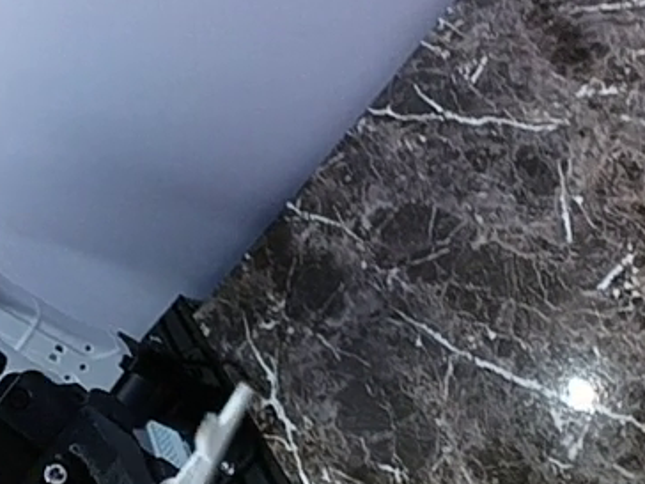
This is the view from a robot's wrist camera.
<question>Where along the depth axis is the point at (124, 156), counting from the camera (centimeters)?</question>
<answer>70.2cm</answer>
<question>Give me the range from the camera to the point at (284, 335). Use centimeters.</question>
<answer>64.7cm</answer>
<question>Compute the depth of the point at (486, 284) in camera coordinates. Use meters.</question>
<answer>0.519m</answer>
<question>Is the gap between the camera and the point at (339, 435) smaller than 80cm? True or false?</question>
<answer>True</answer>
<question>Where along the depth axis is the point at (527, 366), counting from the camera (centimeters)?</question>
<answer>45.3cm</answer>
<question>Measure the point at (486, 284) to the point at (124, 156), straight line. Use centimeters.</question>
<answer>44.5cm</answer>
